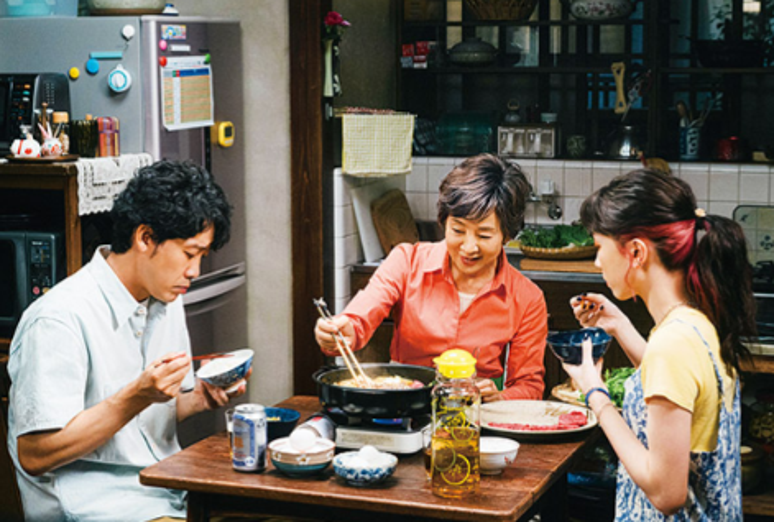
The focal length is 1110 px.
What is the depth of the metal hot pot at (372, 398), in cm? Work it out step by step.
Endpoints: (314, 380), (435, 380)
Physical size ≈ 26.8 cm
Size in the image = 435 - 314 = 121 px
Distance from the camera = focal length × physical size / size in the image = 1110 × 26.8 / 121 = 245.9 cm
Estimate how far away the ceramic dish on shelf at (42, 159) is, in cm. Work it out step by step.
Endpoints: (6, 159), (78, 158)
Physical size ≈ 23.5 cm
Size in the image = √((78 - 6)² + (159 - 158)²) = 72 px
Distance from the camera = focal length × physical size / size in the image = 1110 × 23.5 / 72 = 362.3 cm
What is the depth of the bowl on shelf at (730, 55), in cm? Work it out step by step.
Endpoints: (696, 53), (764, 53)
Physical size ≈ 31.3 cm
Size in the image = 764 - 696 = 68 px
Distance from the camera = focal length × physical size / size in the image = 1110 × 31.3 / 68 = 510.9 cm
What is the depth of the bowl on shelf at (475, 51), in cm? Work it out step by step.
Endpoints: (447, 51), (497, 51)
Physical size ≈ 23.8 cm
Size in the image = 497 - 447 = 50 px
Distance from the camera = focal length × physical size / size in the image = 1110 × 23.8 / 50 = 528.4 cm
